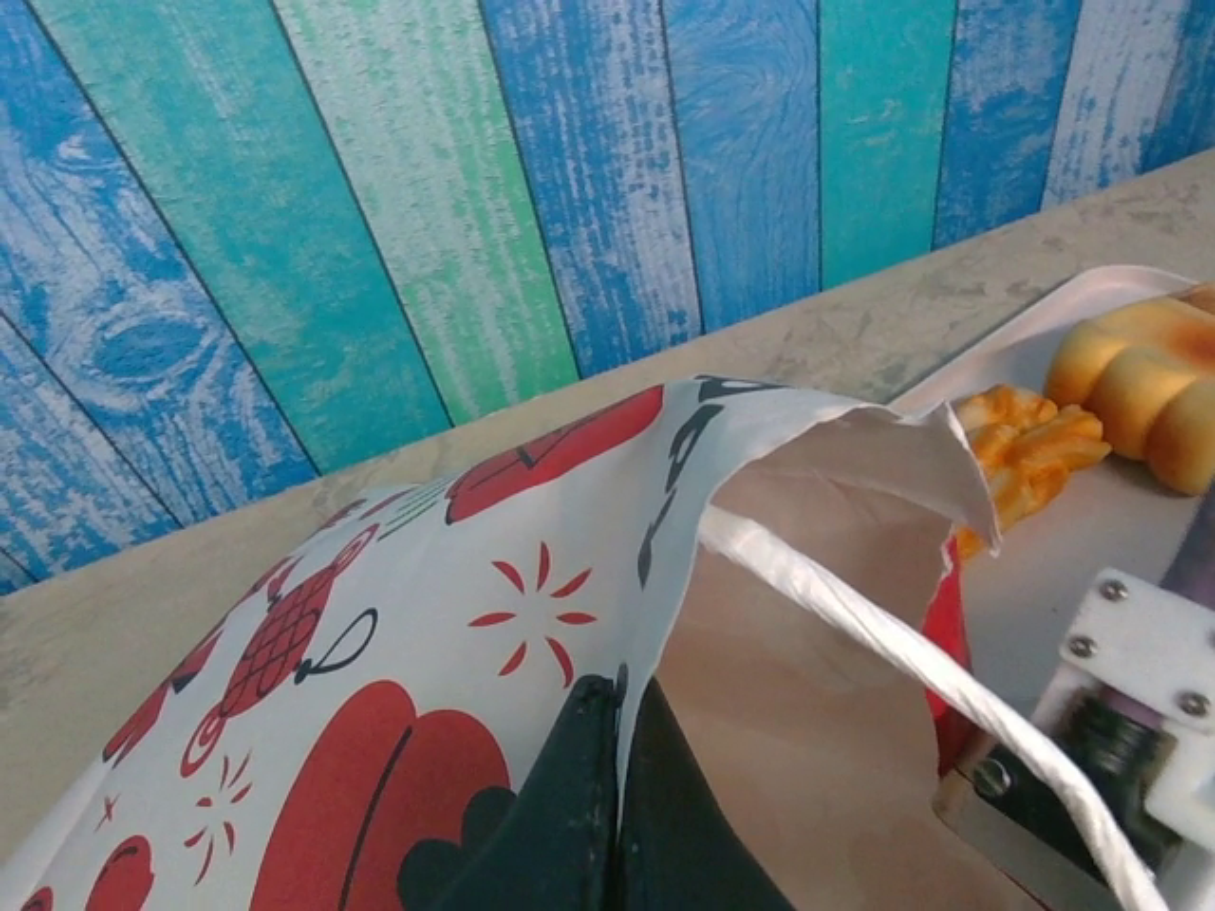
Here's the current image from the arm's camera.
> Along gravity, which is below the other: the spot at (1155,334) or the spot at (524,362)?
The spot at (524,362)
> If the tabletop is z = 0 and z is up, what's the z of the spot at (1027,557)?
0 mm
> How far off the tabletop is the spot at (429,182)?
148 mm
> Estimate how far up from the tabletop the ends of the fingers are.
217 mm
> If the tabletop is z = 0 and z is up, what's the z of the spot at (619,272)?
56 mm
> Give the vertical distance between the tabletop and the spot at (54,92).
238 mm
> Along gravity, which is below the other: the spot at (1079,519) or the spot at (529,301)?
The spot at (1079,519)
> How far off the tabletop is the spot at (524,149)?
149 mm
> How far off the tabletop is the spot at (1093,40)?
104 mm
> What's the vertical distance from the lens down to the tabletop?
306 mm
